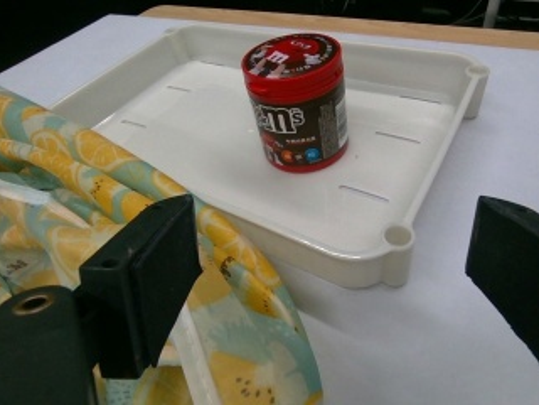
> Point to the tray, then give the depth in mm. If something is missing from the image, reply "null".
(415, 93), 310mm
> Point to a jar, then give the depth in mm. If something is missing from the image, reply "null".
(297, 102), 221mm
